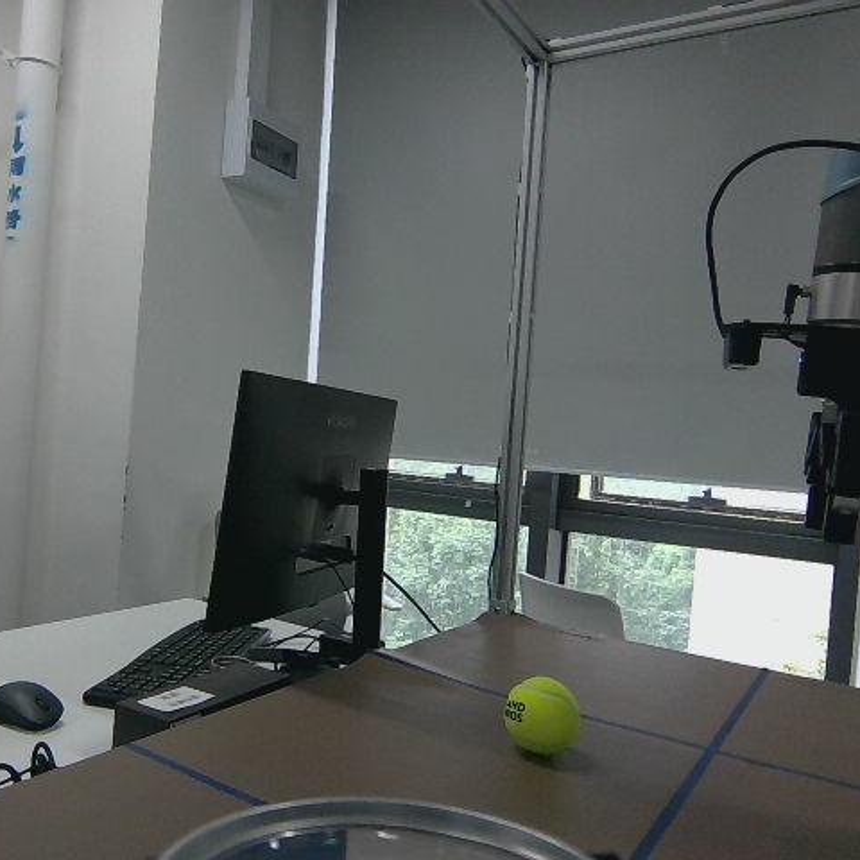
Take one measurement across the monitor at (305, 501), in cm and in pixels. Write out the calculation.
Actual size ≈ 31.4 cm
Opposite edges: (294, 609), (318, 383)
Size in the image = √((318 - 294)² + (609 - 383)²) = 227 px
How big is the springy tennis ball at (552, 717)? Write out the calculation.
Actual size ≈ 6.7 cm
Opposite edges: (505, 706), (580, 725)
Size in the image = √((580 - 505)² + (725 - 706)²) = 77 px
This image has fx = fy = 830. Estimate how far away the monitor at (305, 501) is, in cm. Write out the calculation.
Distance from the camera = focal length · actual size / size in the image = 830 · 31.4 / 227 = 114.8 cm
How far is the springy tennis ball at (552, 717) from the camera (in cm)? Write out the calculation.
Distance from the camera = focal length · actual size / size in the image = 830 · 6.7 / 77 = 72.2 cm
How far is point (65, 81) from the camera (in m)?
2.508
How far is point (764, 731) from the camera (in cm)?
87.2
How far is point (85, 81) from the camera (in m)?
2.469
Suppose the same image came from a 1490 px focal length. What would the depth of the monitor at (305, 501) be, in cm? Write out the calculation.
Distance from the camera = focal length · actual size / size in the image = 1490 · 31.4 / 227 = 206.1 cm
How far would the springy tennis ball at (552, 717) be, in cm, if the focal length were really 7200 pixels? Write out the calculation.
Distance from the camera = focal length · actual size / size in the image = 7200 · 6.7 / 77 = 626.5 cm
